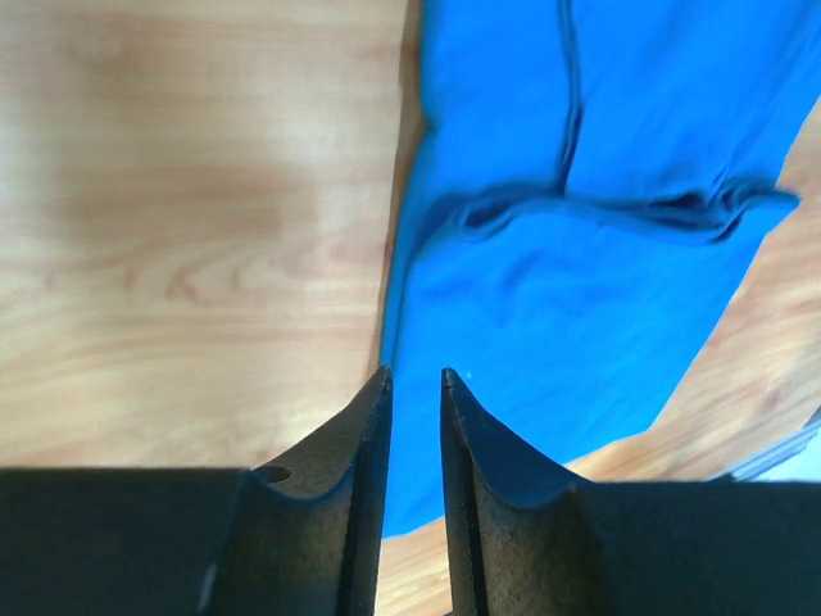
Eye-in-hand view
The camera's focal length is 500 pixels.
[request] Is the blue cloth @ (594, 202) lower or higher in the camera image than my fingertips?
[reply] Higher.
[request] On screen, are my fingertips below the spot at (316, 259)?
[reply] Yes.
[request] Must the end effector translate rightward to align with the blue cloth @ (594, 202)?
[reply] Yes.
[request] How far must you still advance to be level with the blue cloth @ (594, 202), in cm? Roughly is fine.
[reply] 9 centimeters.
